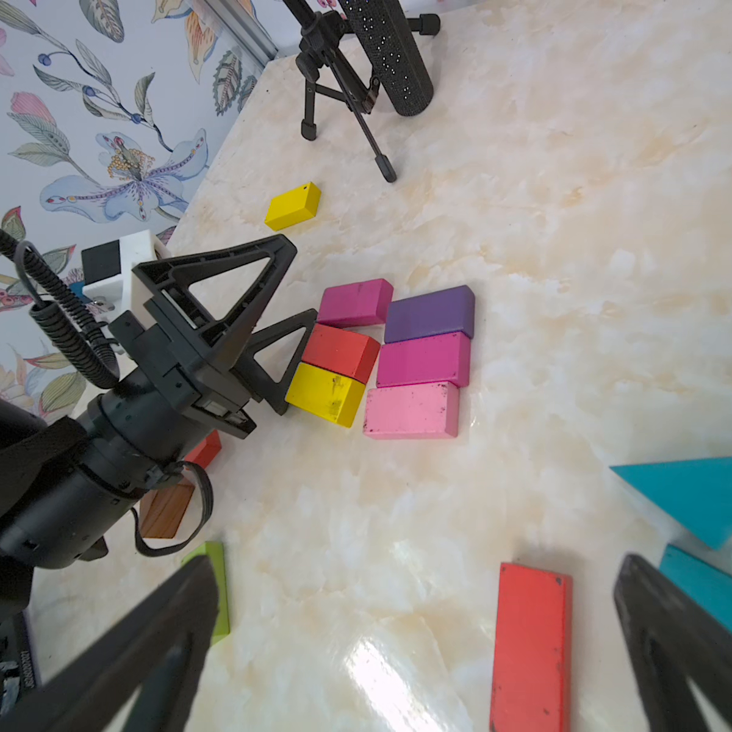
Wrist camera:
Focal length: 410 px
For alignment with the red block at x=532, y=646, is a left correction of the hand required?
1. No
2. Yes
1. No

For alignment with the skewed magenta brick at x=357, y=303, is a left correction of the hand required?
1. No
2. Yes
2. Yes

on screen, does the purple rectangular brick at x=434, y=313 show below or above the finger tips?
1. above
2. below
1. above

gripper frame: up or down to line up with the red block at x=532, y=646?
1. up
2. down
2. down

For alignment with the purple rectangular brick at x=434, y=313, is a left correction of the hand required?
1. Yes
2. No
2. No

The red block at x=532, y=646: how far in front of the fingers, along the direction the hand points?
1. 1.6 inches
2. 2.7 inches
1. 1.6 inches

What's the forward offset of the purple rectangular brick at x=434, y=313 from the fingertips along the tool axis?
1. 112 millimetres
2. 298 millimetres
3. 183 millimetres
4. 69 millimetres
3. 183 millimetres

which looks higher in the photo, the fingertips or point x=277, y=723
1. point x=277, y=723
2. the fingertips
2. the fingertips

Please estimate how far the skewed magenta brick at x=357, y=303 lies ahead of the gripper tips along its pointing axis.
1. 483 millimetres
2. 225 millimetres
2. 225 millimetres

